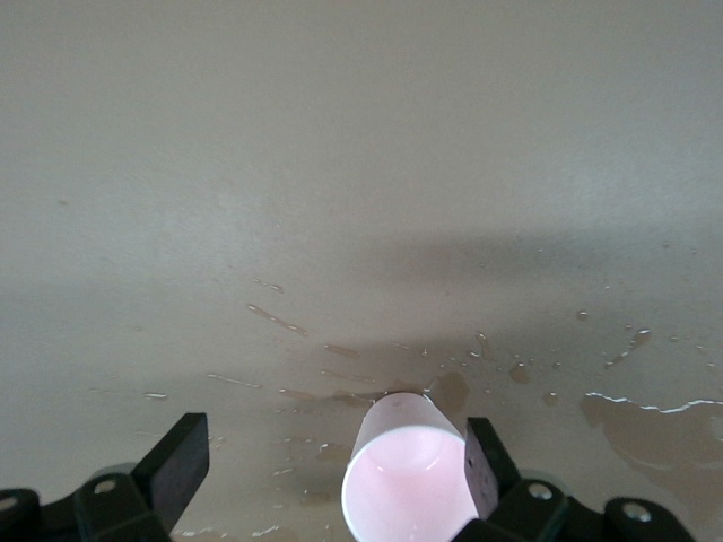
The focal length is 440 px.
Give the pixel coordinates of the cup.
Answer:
[408,480]

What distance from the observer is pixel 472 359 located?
304 millimetres

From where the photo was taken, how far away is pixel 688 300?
0.303 meters

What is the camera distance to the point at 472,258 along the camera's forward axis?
29.8 cm

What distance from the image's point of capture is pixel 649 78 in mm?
289

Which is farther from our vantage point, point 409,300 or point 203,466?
point 409,300

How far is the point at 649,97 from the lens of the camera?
0.953ft

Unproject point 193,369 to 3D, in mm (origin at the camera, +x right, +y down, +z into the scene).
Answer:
(-119, 65, 302)

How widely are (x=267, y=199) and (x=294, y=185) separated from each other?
20 millimetres

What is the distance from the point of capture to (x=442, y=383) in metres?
0.306

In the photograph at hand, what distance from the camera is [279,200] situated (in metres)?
0.293

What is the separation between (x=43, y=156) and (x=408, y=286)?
258mm

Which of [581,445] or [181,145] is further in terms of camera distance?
[581,445]

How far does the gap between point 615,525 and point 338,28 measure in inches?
11.67

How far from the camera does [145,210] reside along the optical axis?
29.2 cm

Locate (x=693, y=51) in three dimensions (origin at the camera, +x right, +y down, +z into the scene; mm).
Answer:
(217, -149, 288)

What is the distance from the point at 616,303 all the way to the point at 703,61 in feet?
0.556
